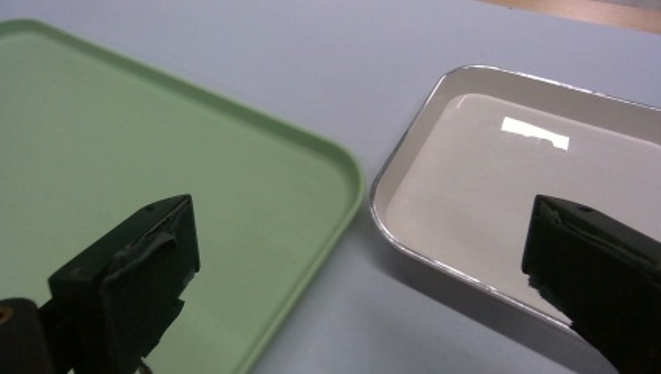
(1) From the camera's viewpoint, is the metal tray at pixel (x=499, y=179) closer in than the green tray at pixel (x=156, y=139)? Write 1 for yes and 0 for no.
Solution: 1
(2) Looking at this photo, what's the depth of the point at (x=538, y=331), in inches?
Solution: The point at (x=538, y=331) sits about 5.6 in away.
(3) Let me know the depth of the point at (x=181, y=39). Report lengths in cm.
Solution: Its depth is about 30.2 cm.
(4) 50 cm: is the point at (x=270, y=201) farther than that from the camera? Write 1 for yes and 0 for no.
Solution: 0
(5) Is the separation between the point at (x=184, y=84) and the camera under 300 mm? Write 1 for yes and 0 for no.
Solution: 1
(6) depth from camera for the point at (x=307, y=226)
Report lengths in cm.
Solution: I'd say 17.5 cm.
